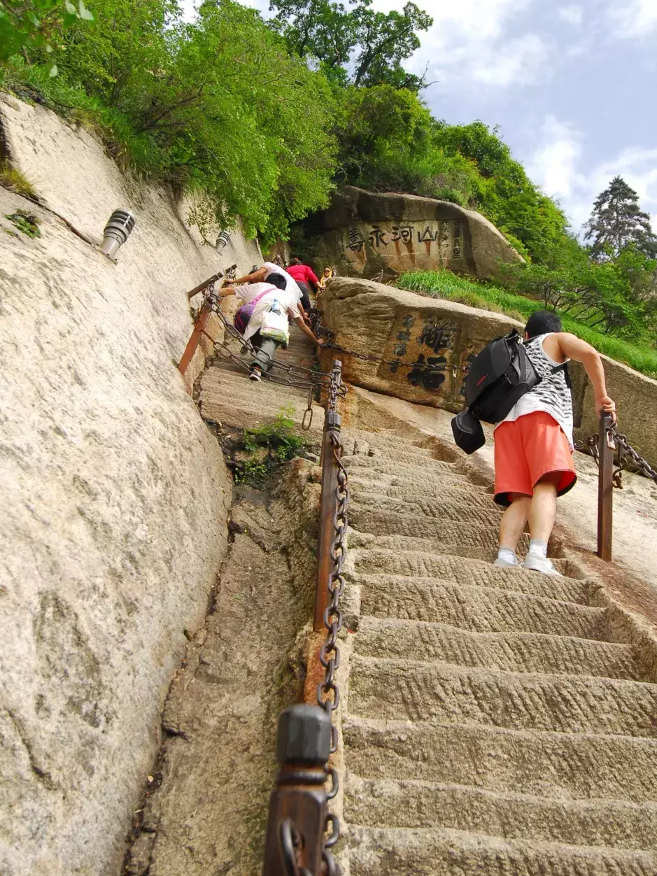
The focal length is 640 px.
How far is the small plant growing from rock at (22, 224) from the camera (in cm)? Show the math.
Endpoints: (6, 215), (40, 236)
True span ≈ 23.6 cm
Span in pixels = √((40 − 6)² + (236 − 215)²) = 40 px
Depth = focal length × true span ÷ span in pixels = 640 × 23.6 ÷ 40 = 377.6 cm
